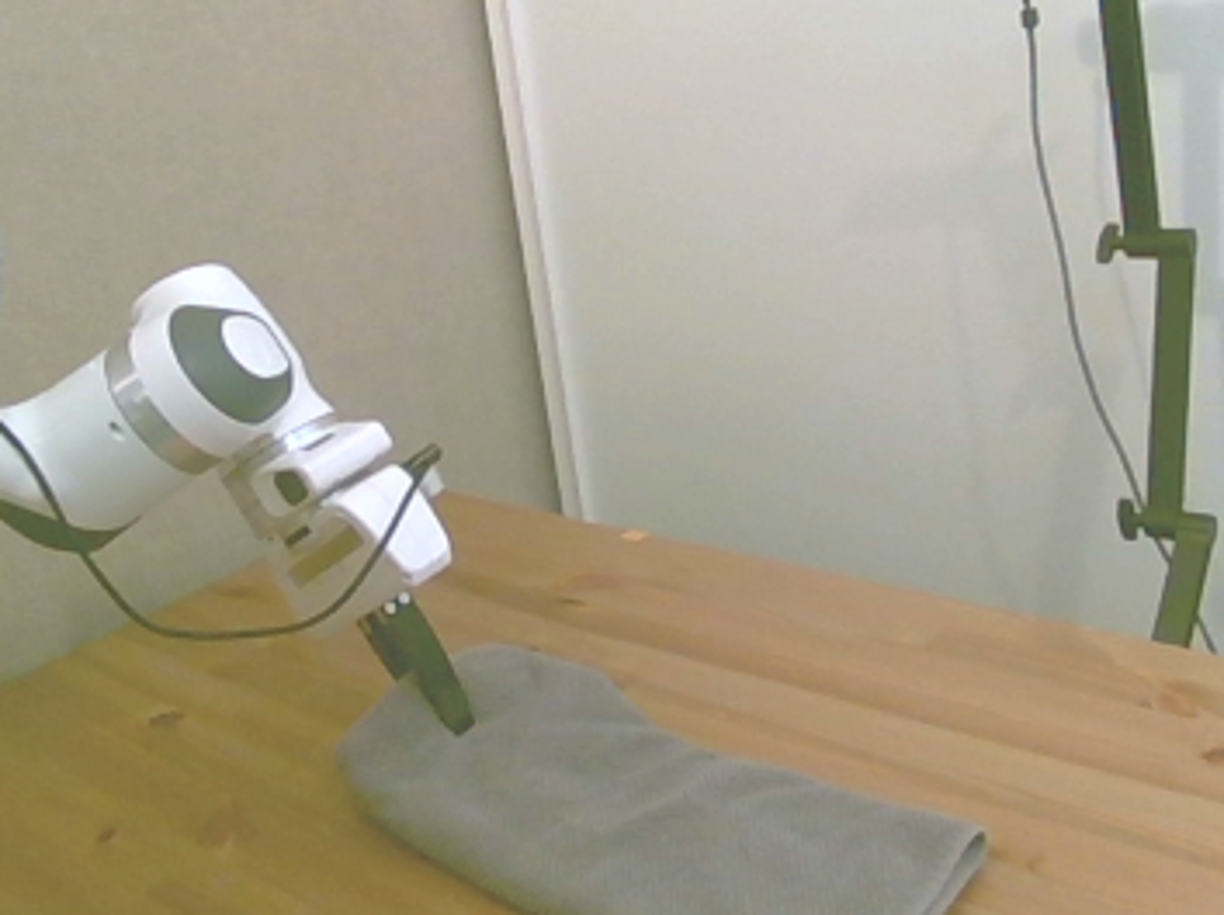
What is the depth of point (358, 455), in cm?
85.2
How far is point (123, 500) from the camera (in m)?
0.814
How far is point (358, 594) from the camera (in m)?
0.891
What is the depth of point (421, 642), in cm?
89.5
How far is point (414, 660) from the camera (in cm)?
89.2
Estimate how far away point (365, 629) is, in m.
0.926
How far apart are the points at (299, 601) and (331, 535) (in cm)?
10.5
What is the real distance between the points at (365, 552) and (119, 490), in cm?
15.1
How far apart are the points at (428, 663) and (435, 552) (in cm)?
9.8
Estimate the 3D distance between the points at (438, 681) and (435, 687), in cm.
0.5
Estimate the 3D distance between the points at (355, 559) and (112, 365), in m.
0.192
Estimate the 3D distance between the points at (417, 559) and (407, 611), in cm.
7.6
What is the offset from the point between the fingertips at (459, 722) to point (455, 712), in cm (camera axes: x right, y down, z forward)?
-0.1, -1.1, -1.4
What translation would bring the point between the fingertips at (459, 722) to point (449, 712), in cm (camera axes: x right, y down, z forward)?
-0.5, -1.2, -1.7
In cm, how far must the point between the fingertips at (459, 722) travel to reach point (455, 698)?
2.3
